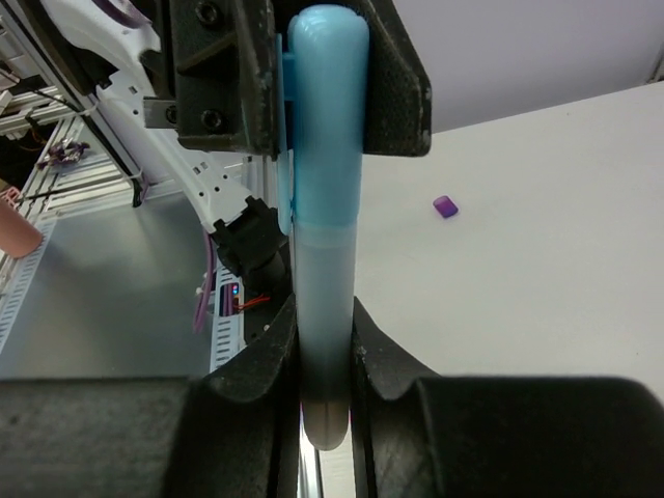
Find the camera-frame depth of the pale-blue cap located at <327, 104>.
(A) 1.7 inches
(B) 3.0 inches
B
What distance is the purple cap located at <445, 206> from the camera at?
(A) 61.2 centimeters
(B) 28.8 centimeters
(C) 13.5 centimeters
A
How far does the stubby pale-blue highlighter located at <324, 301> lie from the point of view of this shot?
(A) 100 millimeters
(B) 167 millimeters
A
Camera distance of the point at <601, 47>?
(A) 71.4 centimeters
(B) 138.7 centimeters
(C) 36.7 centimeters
A
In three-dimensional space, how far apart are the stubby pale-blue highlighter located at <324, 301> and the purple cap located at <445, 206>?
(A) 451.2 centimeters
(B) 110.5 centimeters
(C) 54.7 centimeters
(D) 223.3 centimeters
C
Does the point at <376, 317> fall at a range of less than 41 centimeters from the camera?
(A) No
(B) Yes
A
